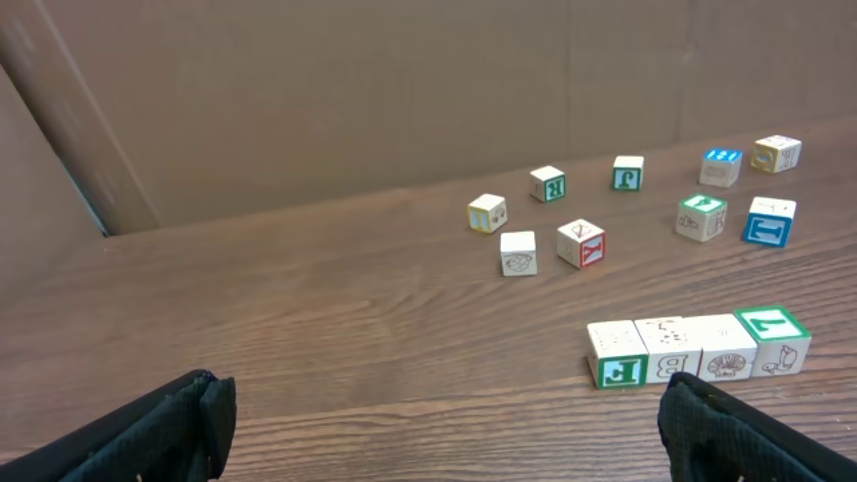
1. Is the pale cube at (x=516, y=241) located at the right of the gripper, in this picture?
Yes
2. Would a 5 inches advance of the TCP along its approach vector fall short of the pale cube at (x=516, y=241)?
Yes
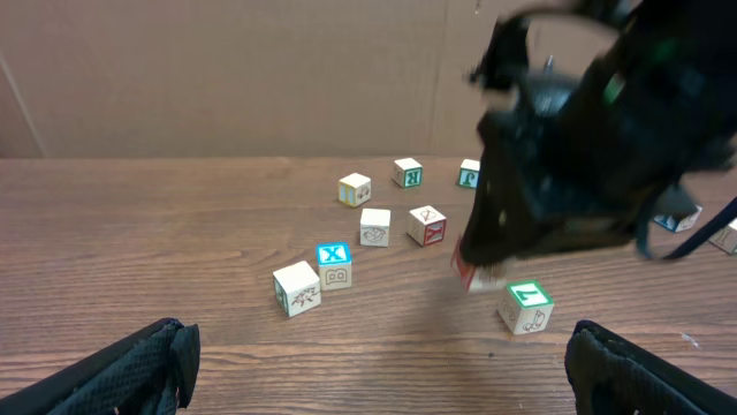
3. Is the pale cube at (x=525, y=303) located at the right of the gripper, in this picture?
Yes
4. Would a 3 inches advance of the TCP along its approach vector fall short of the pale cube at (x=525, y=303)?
Yes
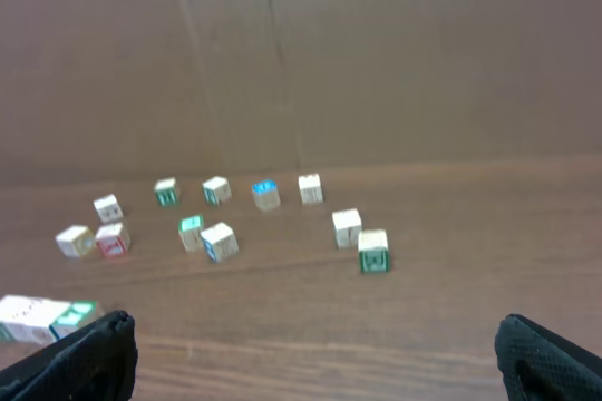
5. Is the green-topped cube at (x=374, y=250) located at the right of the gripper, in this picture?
Yes
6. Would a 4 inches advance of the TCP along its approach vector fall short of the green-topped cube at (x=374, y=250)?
Yes
